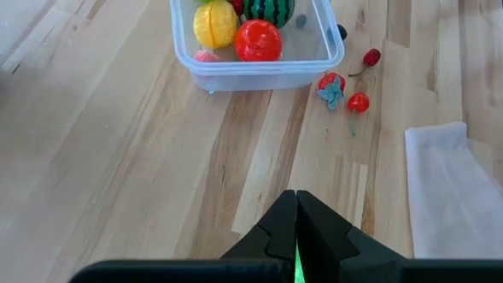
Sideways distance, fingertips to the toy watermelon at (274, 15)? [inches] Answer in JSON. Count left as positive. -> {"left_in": 0.5}
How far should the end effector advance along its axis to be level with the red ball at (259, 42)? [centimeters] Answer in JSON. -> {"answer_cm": 23.0}
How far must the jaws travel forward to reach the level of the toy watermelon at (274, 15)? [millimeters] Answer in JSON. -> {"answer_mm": 261}
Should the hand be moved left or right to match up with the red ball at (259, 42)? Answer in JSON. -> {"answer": "left"}
